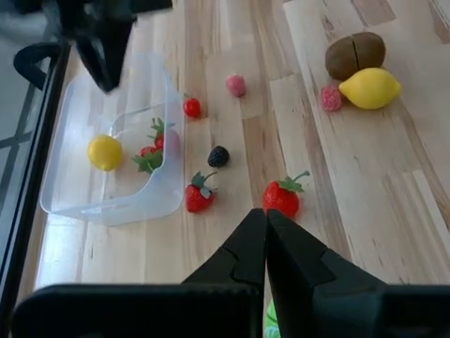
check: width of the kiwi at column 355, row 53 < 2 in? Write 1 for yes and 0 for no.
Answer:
1
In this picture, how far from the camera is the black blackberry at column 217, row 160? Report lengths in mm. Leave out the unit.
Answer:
350
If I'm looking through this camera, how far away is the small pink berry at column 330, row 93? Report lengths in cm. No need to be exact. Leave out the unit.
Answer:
34
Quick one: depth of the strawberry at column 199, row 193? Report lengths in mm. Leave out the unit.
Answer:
335
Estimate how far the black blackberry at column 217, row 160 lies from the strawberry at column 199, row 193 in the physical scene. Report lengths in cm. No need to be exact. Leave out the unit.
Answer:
5
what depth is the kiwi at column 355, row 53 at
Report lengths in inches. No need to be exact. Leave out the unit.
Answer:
13
